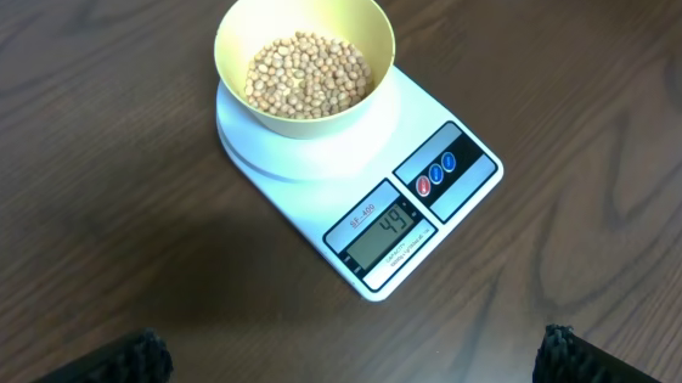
Prompt: Current distance from fingertips to the display? Use centimeters. Answer in JSON.
Response: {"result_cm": 19.7}

Prompt: what sideways move puts the gripper in line with the pale yellow bowl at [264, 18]? Use centimeters. Answer in JSON. Positive means right.
Response: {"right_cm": -6.7}

Prompt: From the end effector's own viewpoint, up or down to point at the pale yellow bowl? Answer in JSON.
Response: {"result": "up"}

Prompt: How far left or right of the fingertips is the white scale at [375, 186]? Use centimeters. Answer in JSON. Use signs: + is right.
Response: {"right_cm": 1.5}

